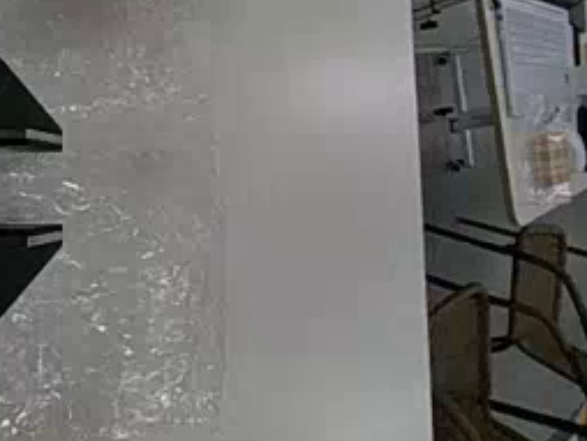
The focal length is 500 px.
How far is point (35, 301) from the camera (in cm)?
26.9
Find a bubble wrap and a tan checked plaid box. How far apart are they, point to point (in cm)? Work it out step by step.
Bubble wrap: pixel (95, 368), depth ~ 29.4 cm
Tan checked plaid box: pixel (551, 158), depth ~ 98.3 cm
Offset across the image ~ 68.3 cm
Depth offset = 98.3 - 29.4 = 68.9 cm
Distance = sqrt(offset across the image**2 + depth offset**2) = sqrt(68.3**2 + 68.9**2) = 97.0 cm
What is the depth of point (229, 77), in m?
0.372
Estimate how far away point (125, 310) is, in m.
0.306
